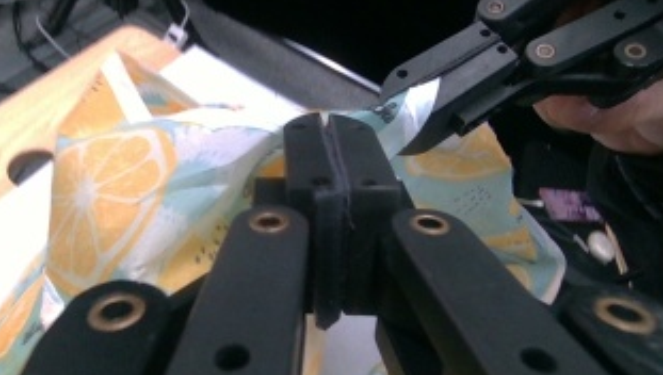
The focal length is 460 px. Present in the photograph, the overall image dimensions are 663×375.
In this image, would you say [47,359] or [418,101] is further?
[418,101]

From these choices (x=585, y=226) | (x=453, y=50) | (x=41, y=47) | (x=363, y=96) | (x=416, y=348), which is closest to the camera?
(x=416, y=348)

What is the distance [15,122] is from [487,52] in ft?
1.553

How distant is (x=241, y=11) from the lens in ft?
5.105

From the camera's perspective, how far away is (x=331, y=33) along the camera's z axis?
1.503 meters

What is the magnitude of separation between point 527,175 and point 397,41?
62.2cm

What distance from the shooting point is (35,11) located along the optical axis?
131.2 cm

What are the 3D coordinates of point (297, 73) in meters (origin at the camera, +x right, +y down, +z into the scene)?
(-0.119, -0.387, 1.581)

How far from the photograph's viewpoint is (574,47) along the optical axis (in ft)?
0.468

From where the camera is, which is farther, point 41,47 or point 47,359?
point 41,47

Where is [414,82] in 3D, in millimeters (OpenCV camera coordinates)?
(26, -33, 149)

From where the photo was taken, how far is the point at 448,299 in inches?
2.30

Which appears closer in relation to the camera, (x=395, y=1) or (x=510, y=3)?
(x=510, y=3)

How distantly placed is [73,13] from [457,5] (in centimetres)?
114.5

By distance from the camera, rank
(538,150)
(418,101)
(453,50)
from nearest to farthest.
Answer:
(418,101) → (453,50) → (538,150)

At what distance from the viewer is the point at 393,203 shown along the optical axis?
0.080 m

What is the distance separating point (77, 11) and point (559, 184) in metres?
1.446

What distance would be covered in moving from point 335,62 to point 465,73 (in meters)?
1.482

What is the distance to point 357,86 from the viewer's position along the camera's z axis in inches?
64.69

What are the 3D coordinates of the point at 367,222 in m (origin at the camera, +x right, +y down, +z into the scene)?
(0.006, 0.006, 0.080)

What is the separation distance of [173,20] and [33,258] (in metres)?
1.340

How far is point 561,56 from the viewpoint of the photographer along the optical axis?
143 mm

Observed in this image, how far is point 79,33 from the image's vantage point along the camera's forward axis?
1.350 meters
